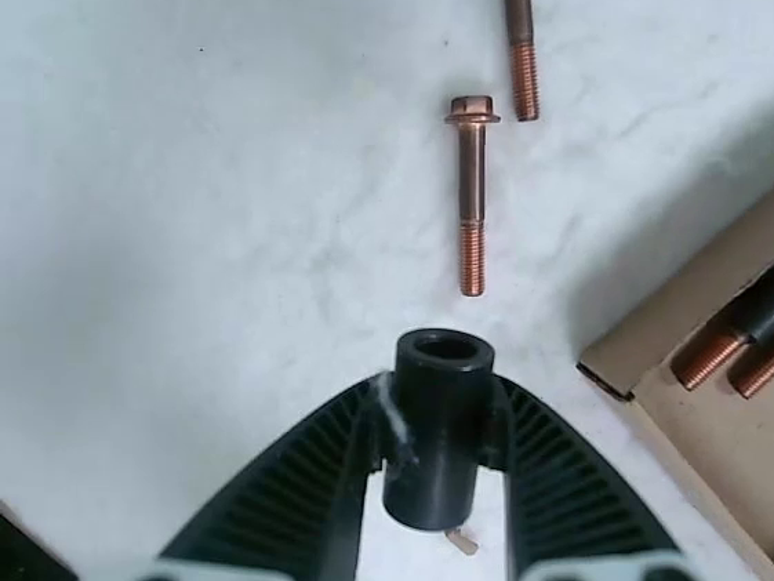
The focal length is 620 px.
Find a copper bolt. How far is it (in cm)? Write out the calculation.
Position in the image: (471, 112)
Endpoints: (472, 97), (472, 296)
Apparent span = 296 − 97 = 199 px
Real span ≈ 7.2 cm
Distance = focal length × real span ÷ apparent span = 620 × 7.2 ÷ 199 = 22.4 cm
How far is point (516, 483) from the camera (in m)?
0.101
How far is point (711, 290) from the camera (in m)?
0.221
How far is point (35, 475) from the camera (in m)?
0.235
